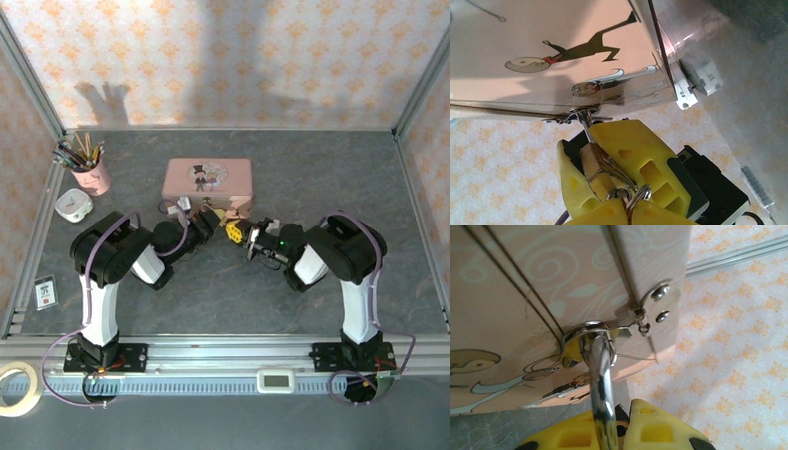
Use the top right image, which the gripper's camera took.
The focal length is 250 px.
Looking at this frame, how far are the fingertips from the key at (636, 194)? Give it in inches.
0.3 inches.
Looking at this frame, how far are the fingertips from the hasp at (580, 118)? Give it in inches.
3.0 inches.
